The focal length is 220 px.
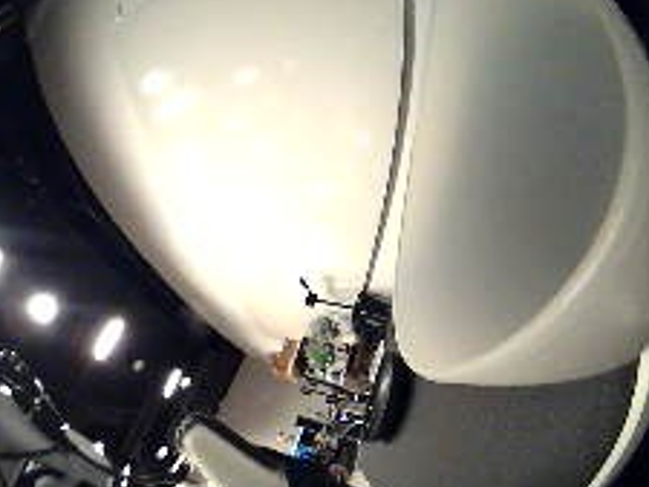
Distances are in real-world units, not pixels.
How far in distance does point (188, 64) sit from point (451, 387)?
1211 mm

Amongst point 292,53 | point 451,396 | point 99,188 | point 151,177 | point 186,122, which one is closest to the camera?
point 451,396

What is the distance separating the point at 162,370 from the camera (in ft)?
10.592

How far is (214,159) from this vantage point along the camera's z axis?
38.03 inches

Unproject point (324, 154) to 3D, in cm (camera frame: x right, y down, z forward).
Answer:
(0.6, -33.9, 80.4)

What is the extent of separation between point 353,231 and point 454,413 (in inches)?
35.26

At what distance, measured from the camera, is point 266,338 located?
3188 millimetres

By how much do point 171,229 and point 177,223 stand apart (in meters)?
0.175

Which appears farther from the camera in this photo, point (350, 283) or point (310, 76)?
point (350, 283)

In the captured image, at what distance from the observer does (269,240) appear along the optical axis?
4.378 ft

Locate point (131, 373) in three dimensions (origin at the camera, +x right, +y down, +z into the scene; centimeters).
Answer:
(-322.8, 229.3, 252.0)

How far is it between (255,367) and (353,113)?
7474 mm

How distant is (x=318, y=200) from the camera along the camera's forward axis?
993 mm

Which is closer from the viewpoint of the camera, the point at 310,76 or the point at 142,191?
the point at 310,76

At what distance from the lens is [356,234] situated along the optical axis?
1.089m

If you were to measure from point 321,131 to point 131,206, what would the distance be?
194.0cm

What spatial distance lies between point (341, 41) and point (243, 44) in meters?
0.326

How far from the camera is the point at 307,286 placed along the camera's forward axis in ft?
4.663

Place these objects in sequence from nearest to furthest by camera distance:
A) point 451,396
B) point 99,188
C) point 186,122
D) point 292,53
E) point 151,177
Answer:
1. point 451,396
2. point 292,53
3. point 186,122
4. point 151,177
5. point 99,188

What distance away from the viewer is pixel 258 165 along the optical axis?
930mm

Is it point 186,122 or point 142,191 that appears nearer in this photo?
point 186,122

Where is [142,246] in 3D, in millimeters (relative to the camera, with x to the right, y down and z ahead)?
(-2184, 41, 2127)

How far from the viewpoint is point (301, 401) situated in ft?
18.522
